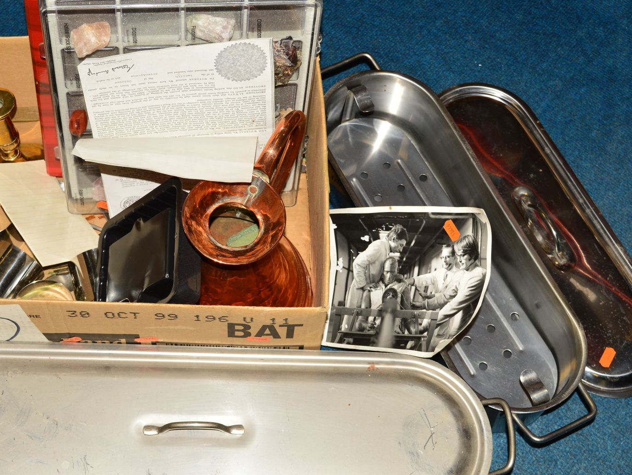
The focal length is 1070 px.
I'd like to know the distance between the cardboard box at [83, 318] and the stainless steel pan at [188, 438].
My estimate is 16 cm.
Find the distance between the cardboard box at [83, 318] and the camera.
Roughly 106 cm.
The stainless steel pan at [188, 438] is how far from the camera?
It's 107 cm away.
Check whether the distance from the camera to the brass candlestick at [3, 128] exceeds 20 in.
Yes.
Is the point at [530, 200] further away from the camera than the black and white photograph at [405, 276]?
Yes.
